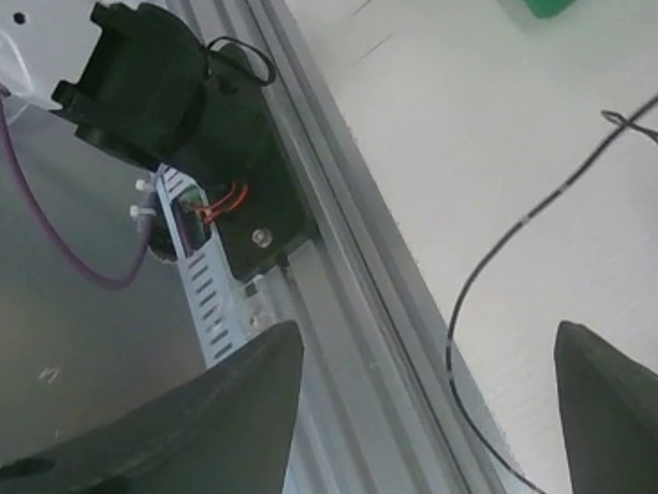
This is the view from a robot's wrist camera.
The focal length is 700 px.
Does the gap between the lens and point (x=218, y=473) exceed 8 in?
No.
Give the 3D distance separating point (x=218, y=473) and point (x=400, y=363). [inches] Round it.
Around 12 in.
How far is point (x=87, y=85) from where the picture was taken in inches? Round it.
That's 16 in.
How far back from point (x=319, y=263) is point (x=13, y=97) along the optical axis in inches? Round it.
Roughly 11 in.
